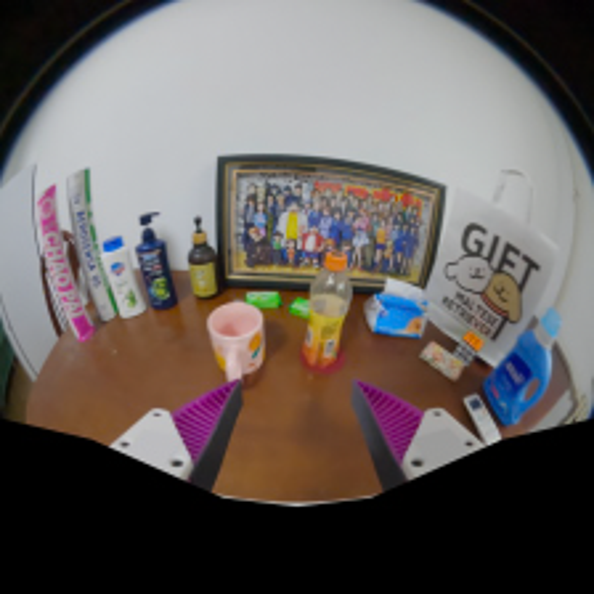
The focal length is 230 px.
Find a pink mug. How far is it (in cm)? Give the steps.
Position in the image: (242, 324)
Edge pixels: (229, 303), (248, 372)
Size in the image = sqrt((248 - 229)^2 + (372 - 303)^2) = 72 px
Actual size ≈ 12.8 cm
Distance = focal length * actual size / size in the image = 230 * 12.8 / 72 = 40.9 cm
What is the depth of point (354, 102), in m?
0.445
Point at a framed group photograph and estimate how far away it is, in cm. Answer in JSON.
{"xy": [279, 218], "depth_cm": 56.1}
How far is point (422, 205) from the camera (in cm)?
54.9
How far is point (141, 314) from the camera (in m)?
0.494
